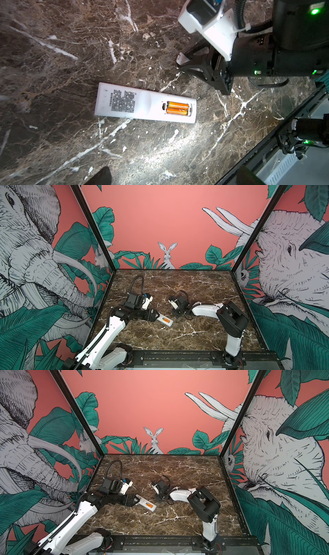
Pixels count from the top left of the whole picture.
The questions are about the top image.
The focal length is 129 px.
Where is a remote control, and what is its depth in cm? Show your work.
Pixel: (144, 102)
Edges: (96, 98), (196, 107)
Apparent size = √((196 - 96)² + (107 - 98)²) = 100 px
Real size ≈ 17.5 cm
Depth = focal length · real size / apparent size = 129 · 17.5 / 100 = 22.6 cm
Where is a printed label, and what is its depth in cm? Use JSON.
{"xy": [122, 100], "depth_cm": 20.9}
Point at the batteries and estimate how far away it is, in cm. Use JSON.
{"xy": [177, 106], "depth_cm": 24.6}
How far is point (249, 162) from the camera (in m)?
0.337
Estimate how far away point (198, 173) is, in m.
0.276
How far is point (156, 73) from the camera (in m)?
0.256
